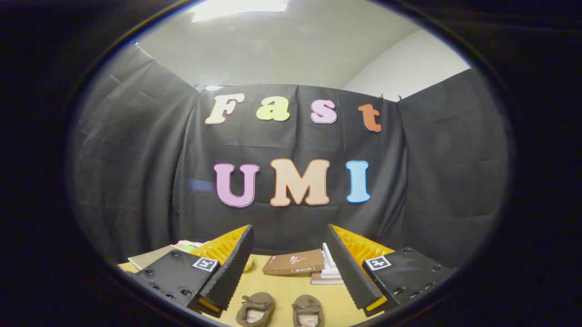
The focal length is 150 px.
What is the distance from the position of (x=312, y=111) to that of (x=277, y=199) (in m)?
0.746

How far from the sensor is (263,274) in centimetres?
48.3

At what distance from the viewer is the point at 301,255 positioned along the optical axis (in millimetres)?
589

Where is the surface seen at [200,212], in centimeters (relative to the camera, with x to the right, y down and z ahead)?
(-63.6, 33.2, 82.1)

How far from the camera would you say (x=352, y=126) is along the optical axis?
1.002 meters

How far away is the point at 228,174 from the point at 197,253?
900 mm

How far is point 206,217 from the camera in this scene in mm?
820

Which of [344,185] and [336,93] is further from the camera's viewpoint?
[336,93]

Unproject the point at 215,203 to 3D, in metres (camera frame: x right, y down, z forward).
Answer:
(-0.515, 0.257, 0.853)

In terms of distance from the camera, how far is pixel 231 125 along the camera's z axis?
0.974 meters

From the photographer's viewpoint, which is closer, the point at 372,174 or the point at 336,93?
the point at 372,174

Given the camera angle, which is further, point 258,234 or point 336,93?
point 336,93

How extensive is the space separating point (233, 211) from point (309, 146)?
0.687m

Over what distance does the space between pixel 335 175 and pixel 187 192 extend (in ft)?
3.320

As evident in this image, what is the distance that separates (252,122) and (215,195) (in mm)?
625

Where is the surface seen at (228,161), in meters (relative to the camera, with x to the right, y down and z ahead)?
(-0.443, -0.063, 0.919)

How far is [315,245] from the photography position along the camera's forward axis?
83.9 cm

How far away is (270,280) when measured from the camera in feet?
1.464

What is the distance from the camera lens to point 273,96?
104.9 centimetres

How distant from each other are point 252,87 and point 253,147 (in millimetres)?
655

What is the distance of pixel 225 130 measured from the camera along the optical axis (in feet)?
3.162
